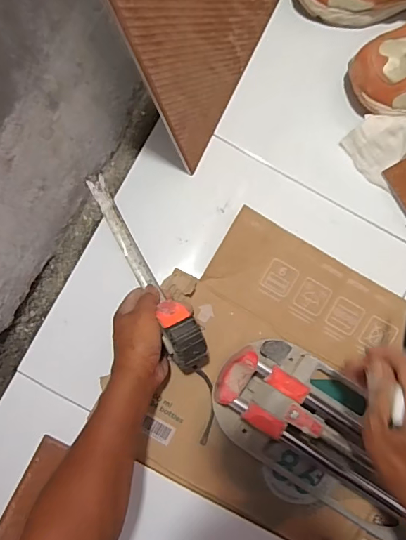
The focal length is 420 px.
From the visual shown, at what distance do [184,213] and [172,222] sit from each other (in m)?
0.019

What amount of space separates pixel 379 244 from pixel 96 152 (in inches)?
15.62

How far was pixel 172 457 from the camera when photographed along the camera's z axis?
0.512 metres

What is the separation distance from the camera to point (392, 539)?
1.582 feet

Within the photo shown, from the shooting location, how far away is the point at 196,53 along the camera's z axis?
47.7 centimetres

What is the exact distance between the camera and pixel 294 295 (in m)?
0.551

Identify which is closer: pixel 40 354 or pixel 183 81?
pixel 183 81

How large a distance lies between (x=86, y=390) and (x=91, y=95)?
0.358 meters

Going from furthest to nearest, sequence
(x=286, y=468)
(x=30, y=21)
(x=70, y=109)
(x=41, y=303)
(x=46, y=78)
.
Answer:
(x=41, y=303)
(x=286, y=468)
(x=70, y=109)
(x=46, y=78)
(x=30, y=21)

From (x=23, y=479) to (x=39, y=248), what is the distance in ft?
0.974

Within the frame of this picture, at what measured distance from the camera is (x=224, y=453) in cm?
52.5

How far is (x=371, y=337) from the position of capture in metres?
0.542

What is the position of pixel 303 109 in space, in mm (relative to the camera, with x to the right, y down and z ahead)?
(138, -213, 614)

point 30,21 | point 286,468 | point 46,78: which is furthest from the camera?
point 286,468

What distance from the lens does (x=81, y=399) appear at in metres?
0.548

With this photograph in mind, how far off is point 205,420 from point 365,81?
0.467m

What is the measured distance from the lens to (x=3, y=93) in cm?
36.5

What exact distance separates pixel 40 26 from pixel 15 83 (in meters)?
0.050

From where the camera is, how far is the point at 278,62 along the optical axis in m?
0.619

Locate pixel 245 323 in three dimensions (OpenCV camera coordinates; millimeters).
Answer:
(57, 73, 545)

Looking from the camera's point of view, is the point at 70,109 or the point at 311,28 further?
the point at 311,28

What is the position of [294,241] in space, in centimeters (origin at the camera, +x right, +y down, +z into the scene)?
(11.9, -3.4, 55.4)
